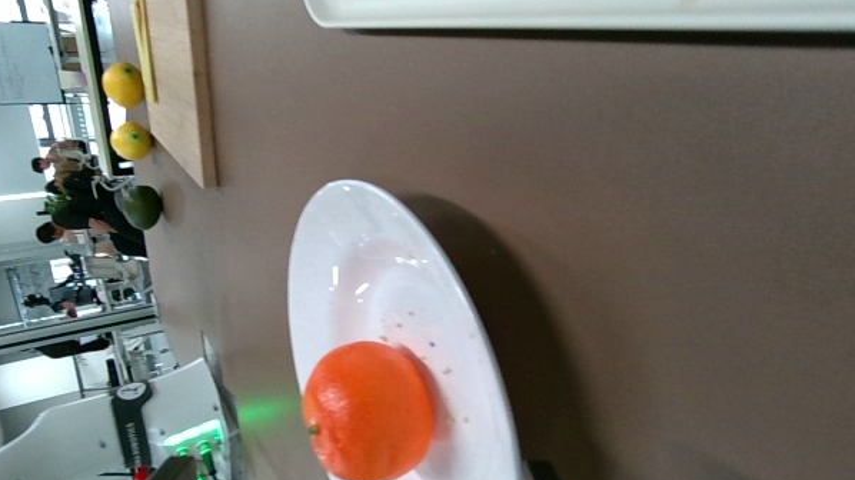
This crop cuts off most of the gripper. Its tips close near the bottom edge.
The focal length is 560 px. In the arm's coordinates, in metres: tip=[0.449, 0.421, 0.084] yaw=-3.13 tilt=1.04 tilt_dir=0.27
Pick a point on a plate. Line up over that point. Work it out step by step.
Plate: pixel (371, 275)
Going straight down, the gripper lands at: (509, 412)
Error right in the picture ≈ -0.136 m
Error up in the picture ≈ 0.006 m
Picture right, in the arm's axes = (cos(yaw), sin(yaw)) = (cos(-3.13), sin(-3.13)) = (-1.000, -0.012)
Picture up, in the arm's axes = (-sin(yaw), cos(yaw)) = (0.012, -1.000)
Move = error right × picture right + error up × picture up = -0.136 × (-1.000, -0.012) + 0.006 × (0.012, -1.000) = (0.136, -0.004) m
Target = tip + move = (0.449, 0.421) + (0.136, -0.004) = (0.585, 0.417) m
Distance to move = √(0.136² + (-0.004)²) = 0.136 m
Lined up before the move (within 0.02 m)? 0.136 ≥ 0.02, so no
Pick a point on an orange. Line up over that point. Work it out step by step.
Orange: pixel (366, 405)
Going straight down, the gripper lands at: (509, 412)
Error right in the picture ≈ -0.085 m
Error up in the picture ≈ -0.040 m
Picture right, in the arm's axes = (cos(yaw), sin(yaw)) = (cos(-3.13), sin(-3.13)) = (-1.000, -0.012)
Picture up, in the arm's axes = (-sin(yaw), cos(yaw)) = (0.012, -1.000)
Move = error right × picture right + error up × picture up = -0.085 × (-1.000, -0.012) + (-0.040) × (0.012, -1.000) = (0.085, 0.041) m
Target = tip + move = (0.449, 0.421) + (0.085, 0.041) = (0.534, 0.462) m
Distance to move = √(0.085² + 0.041²) = 0.094 m
Lined up before the move (within 0.02 m)? 0.094 ≥ 0.02, so no
